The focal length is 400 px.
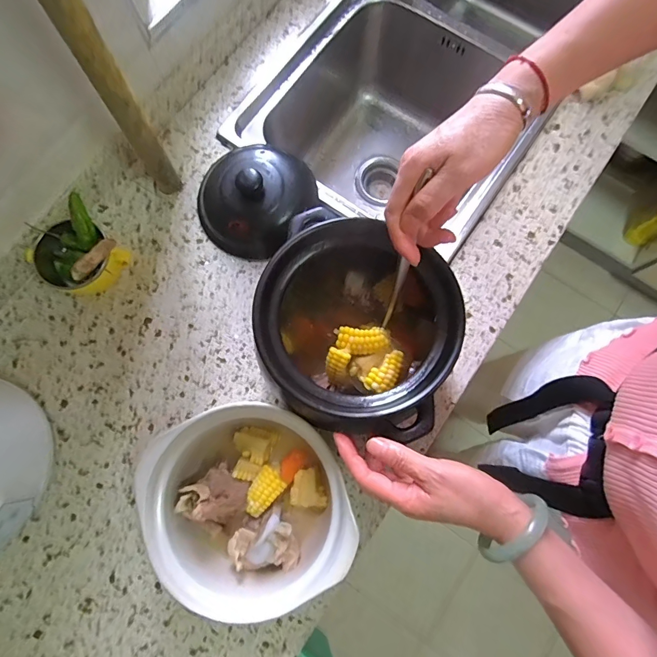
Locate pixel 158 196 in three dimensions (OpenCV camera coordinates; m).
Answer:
(-0.250, -0.193, 0.591)

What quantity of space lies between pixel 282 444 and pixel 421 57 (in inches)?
28.30

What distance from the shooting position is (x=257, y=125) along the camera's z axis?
615mm

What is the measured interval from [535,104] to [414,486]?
1.002 feet

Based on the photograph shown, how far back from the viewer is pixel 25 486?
44.4 centimetres

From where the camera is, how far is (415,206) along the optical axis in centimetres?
30.8

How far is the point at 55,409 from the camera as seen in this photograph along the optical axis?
529mm

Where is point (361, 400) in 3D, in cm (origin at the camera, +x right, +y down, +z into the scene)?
(3.2, 6.8, 38.3)

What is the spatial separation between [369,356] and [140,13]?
1.715ft

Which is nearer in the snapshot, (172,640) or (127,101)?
(127,101)

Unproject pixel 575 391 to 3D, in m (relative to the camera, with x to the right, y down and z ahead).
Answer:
(0.263, 0.067, 0.428)

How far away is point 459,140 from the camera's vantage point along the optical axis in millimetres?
286

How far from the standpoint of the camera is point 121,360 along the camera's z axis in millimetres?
543

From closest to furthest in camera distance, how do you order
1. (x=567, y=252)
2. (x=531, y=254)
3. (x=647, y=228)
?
(x=531, y=254)
(x=647, y=228)
(x=567, y=252)

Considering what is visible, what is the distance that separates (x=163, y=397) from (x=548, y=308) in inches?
49.88

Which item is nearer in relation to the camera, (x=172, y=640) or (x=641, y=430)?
(x=641, y=430)

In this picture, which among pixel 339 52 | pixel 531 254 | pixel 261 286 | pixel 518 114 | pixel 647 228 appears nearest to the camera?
pixel 518 114

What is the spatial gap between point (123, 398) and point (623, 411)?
21.87 inches

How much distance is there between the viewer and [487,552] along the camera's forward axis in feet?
1.072

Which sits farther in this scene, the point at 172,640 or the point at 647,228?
the point at 647,228

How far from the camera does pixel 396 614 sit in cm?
117.0

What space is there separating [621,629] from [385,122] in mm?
875

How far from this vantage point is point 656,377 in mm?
334
